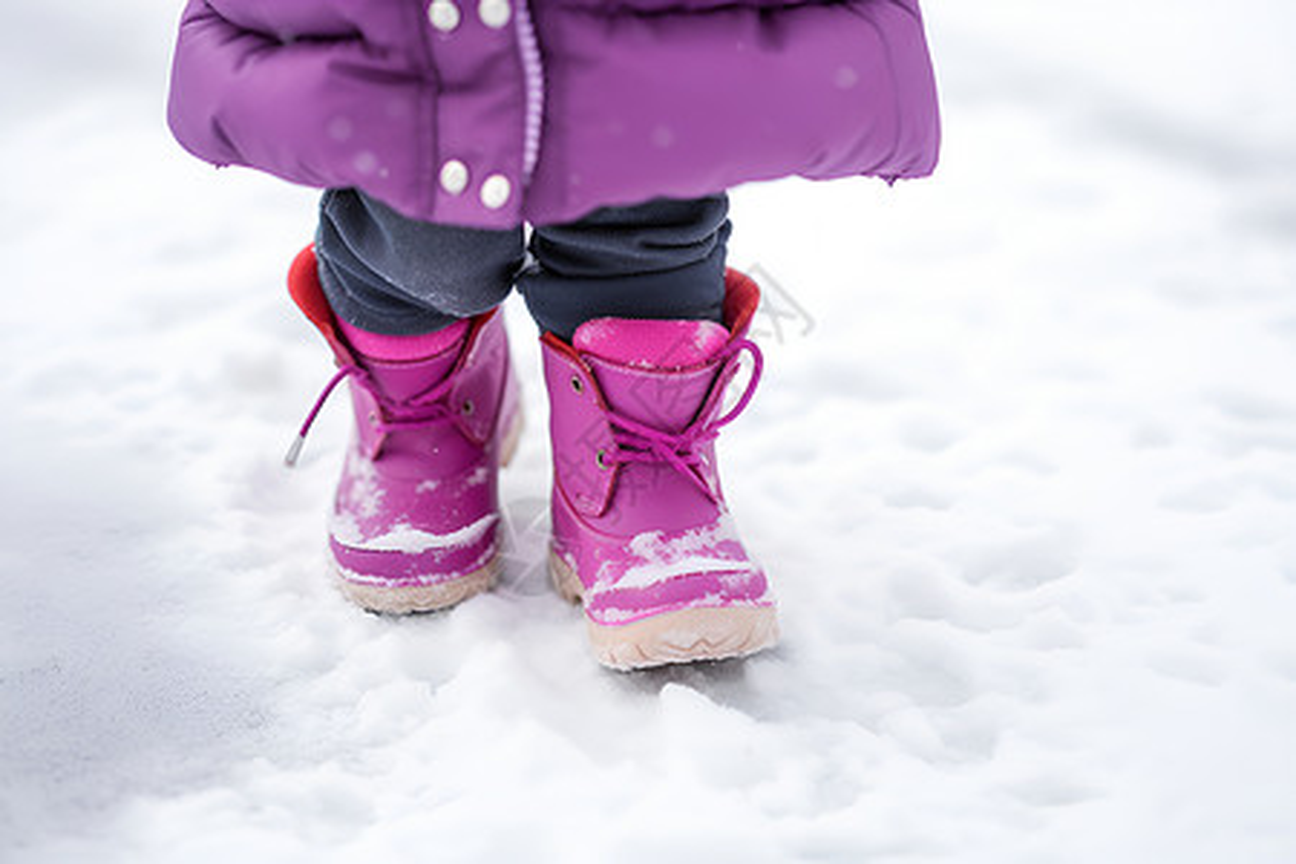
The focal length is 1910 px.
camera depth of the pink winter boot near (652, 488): 81 centimeters
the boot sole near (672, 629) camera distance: 78 centimeters
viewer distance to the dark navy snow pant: 80 centimeters
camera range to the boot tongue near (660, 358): 79 centimeters
